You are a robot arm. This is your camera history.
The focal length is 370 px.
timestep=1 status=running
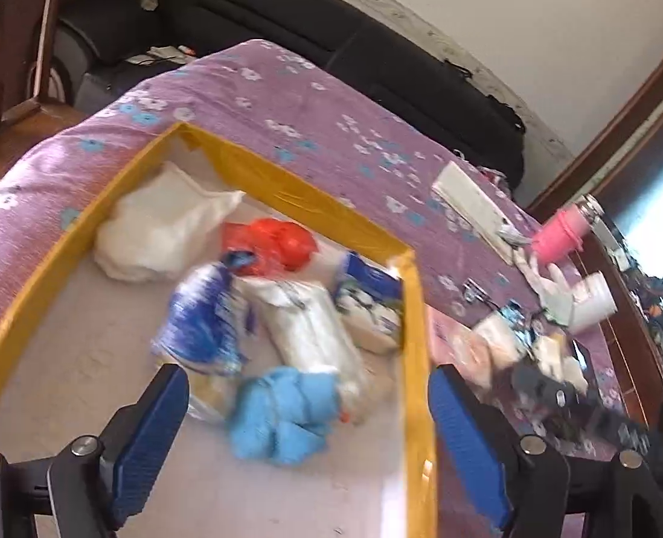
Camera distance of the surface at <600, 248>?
About 121.0 cm.
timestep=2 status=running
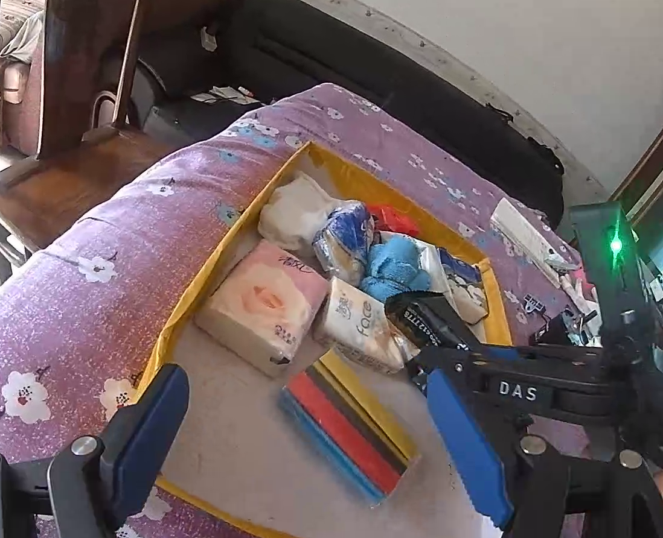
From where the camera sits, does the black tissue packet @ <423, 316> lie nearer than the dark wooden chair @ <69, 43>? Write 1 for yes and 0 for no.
1
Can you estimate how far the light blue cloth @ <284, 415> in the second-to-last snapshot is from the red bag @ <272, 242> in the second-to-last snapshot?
Looks like 11.7 cm.
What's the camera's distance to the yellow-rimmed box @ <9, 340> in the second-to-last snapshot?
Estimated at 11.4 cm.
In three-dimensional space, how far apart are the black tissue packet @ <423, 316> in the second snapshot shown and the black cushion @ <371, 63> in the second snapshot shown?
~151.9 cm
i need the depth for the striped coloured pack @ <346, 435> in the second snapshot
Close to 17.6 cm.
